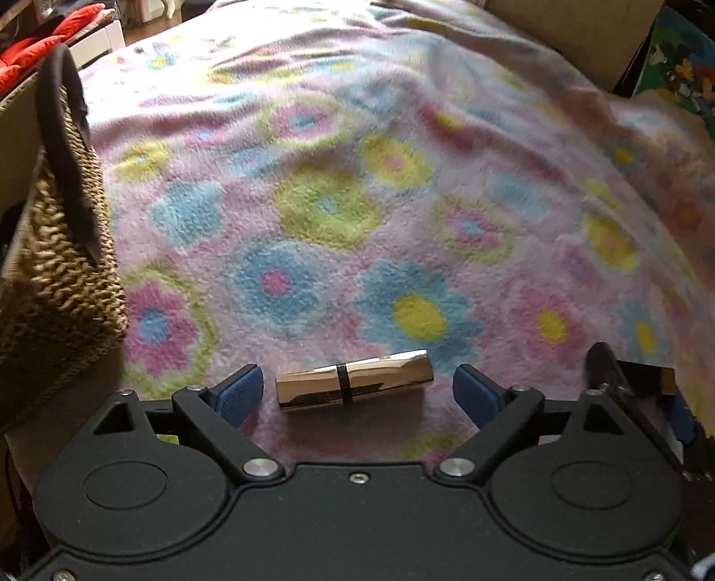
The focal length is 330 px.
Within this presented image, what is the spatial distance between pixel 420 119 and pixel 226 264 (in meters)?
0.190

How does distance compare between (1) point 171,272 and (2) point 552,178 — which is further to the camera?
(2) point 552,178

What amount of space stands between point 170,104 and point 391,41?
0.267m

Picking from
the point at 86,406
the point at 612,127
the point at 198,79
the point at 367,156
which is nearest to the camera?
the point at 86,406

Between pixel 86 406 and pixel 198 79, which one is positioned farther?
pixel 198 79

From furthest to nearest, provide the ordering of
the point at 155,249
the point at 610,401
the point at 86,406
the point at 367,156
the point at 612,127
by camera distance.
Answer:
the point at 612,127, the point at 367,156, the point at 155,249, the point at 86,406, the point at 610,401

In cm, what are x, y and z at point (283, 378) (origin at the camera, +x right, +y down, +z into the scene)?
(-3.4, 3.9, 14.2)

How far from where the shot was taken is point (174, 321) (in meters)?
0.161

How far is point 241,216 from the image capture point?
192 mm

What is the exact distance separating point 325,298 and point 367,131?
138mm

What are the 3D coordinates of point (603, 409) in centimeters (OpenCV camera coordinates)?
(7.0, 3.4, 7.3)

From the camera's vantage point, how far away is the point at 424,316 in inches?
6.94

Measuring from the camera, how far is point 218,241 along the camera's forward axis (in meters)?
0.184

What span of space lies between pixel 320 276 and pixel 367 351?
0.158 feet

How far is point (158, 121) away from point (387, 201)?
0.216m

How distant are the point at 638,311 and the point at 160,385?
321 mm

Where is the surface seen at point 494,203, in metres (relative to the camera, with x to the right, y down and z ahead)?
(0.093, -0.062, 0.216)

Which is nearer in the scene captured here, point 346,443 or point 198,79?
point 346,443

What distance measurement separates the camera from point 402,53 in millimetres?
302

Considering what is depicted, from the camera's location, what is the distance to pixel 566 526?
0.123 feet

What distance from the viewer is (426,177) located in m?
0.222

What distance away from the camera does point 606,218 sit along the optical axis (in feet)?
0.734

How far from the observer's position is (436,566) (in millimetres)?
36
